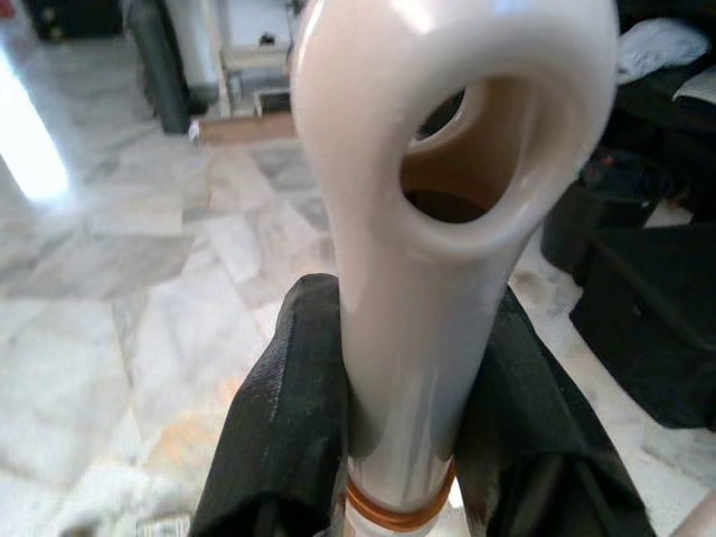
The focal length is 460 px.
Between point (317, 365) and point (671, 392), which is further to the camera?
point (671, 392)

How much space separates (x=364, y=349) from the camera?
60mm

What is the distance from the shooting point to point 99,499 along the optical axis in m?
0.824

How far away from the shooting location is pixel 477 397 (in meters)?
0.069

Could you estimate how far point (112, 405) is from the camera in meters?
0.964

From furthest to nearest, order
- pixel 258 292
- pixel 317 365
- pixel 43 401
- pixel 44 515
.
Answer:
pixel 258 292
pixel 43 401
pixel 44 515
pixel 317 365

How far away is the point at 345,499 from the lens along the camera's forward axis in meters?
0.061

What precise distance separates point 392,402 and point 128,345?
118.1cm

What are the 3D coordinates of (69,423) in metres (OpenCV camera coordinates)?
(-0.602, 0.320, 0.935)

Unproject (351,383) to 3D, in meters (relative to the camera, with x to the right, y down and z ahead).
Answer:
(-0.001, 0.017, 0.066)

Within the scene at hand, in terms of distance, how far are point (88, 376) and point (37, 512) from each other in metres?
0.285

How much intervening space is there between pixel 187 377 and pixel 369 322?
106.2 cm

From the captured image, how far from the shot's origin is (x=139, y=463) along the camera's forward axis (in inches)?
34.29

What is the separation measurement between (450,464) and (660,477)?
100.6 centimetres

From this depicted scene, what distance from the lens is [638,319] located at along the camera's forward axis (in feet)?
3.007

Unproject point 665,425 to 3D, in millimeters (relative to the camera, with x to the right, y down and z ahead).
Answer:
(618, 322, 926)

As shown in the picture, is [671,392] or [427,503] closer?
[427,503]

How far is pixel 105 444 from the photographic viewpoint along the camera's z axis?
90.1 centimetres

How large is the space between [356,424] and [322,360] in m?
0.013

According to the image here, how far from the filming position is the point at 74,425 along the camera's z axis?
93.1 cm

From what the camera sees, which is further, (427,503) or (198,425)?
(198,425)

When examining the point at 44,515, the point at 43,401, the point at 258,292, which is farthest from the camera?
the point at 258,292

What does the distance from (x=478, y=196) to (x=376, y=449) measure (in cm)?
4.2
